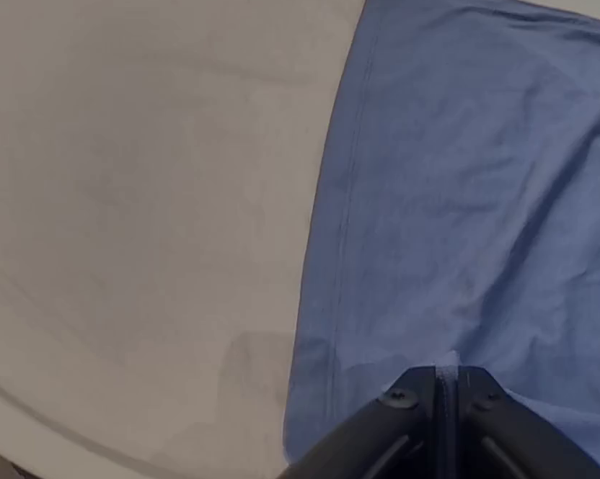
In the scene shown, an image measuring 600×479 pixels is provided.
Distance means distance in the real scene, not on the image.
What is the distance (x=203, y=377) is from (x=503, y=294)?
0.155 meters

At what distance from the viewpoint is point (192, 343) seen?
0.202 meters

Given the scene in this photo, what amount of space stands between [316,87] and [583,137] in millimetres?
198

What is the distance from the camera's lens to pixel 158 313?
8.30 inches

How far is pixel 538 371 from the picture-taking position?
0.171m

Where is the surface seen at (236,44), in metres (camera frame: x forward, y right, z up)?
(0.312, -0.060, 0.153)

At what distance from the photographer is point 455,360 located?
177 mm

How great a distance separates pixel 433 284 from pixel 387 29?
0.735ft

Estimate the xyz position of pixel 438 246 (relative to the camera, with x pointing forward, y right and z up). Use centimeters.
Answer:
(20.7, 7.2, -0.4)

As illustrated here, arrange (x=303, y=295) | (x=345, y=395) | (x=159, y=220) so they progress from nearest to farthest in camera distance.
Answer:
(x=345, y=395) → (x=303, y=295) → (x=159, y=220)

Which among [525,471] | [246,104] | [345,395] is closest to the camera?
[525,471]

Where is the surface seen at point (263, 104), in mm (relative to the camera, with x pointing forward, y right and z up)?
(274, -28, 90)

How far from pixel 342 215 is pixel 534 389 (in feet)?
0.445

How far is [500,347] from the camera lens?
0.179 metres

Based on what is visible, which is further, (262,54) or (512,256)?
(262,54)

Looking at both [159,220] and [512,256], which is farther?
[159,220]

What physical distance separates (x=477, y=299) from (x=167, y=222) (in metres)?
0.174

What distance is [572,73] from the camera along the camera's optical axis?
0.273m

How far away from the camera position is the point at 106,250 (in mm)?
231

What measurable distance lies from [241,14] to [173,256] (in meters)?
0.231

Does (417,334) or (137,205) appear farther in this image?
(137,205)

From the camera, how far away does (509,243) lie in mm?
200

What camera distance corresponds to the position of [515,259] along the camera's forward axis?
196 mm
